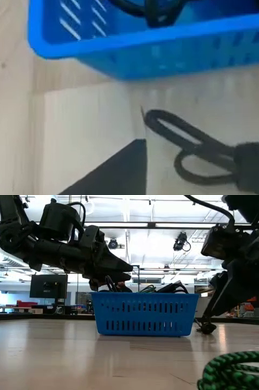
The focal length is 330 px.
what's the real distance the spot at pixel 163,157 to the spot at pixel 68,185
[centimetres] -> about 4.2 centimeters
Depth comparison between the spot at pixel 247,60 and the spot at pixel 119,168: which is farther? -> the spot at pixel 247,60
i need the depth for the spot at pixel 57,156
[centimetres] -> about 15.1 centimeters
